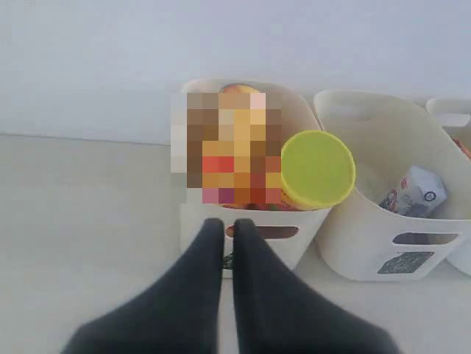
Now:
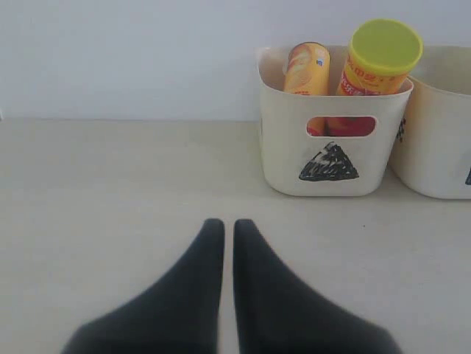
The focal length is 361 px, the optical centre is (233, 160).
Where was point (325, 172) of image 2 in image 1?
hidden
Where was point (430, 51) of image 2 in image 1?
[367, 100]
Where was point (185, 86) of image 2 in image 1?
[98, 110]
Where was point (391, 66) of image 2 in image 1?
[318, 201]
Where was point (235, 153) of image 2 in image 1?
[153, 203]
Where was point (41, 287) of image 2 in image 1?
out of view
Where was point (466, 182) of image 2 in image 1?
[379, 272]
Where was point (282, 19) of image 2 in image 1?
[214, 52]
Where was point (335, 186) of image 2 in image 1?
hidden
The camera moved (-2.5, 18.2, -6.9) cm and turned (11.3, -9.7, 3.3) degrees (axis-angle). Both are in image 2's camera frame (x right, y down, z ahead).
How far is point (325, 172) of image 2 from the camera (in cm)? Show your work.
In image 1: hidden, so can't triangulate
Depth by eye ≈ 45.3 cm
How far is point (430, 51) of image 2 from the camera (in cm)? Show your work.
In image 1: (367, 100)
Lens distortion: small
With the camera's turn undone = (367, 100) rotated by (-11.3, 9.7, -3.3) degrees = (437, 160)
Parallax in y = 160 − 51 = 109 px
Pixels from centre = 160 − 160 = 0 px
Depth = (focal length × move down − pixels from centre × move ahead) / parallax = (361 × 18.2 − 0 × (-6.9)) / 109 = (6570.2 − 0) / 109 = 6570.2 / 109 = 60.3 cm
